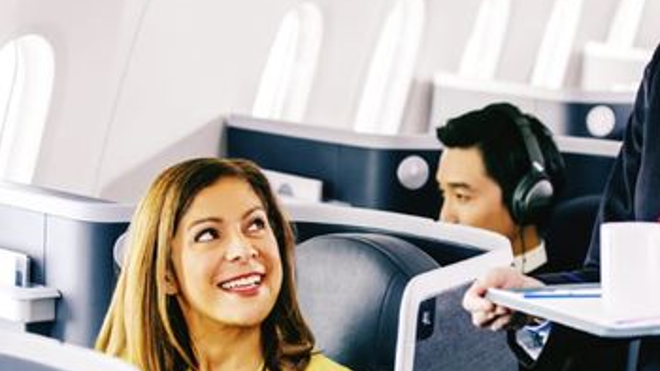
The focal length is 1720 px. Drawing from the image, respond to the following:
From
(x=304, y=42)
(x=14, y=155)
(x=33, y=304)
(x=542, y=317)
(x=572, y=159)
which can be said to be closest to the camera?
(x=542, y=317)

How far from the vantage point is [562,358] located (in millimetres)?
3549

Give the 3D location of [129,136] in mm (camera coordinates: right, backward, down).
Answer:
(-877, -7573, -215)

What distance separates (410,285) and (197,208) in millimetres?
416

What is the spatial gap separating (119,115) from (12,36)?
1.06 m

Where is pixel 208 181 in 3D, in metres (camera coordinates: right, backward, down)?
(-0.22, -3.12, -0.01)

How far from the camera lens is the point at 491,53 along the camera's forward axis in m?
12.0

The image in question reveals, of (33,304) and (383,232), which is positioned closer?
(383,232)

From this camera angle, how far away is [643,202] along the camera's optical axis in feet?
7.73

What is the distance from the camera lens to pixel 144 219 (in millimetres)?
3124

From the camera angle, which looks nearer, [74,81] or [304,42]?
[74,81]

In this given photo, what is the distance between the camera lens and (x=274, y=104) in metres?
9.30

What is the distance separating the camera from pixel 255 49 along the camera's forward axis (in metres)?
8.33

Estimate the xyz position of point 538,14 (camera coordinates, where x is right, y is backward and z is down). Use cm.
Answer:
(150, -1231, -124)

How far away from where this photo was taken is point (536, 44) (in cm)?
1248

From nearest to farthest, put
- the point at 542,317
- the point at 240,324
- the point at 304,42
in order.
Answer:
the point at 542,317, the point at 240,324, the point at 304,42

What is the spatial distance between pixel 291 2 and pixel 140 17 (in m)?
1.35

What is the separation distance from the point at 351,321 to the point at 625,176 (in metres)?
0.90

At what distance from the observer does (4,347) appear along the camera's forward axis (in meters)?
2.22

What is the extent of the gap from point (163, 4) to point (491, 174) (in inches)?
131

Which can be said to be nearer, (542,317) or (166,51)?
(542,317)

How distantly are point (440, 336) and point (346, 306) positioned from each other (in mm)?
237

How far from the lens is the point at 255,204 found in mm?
3141
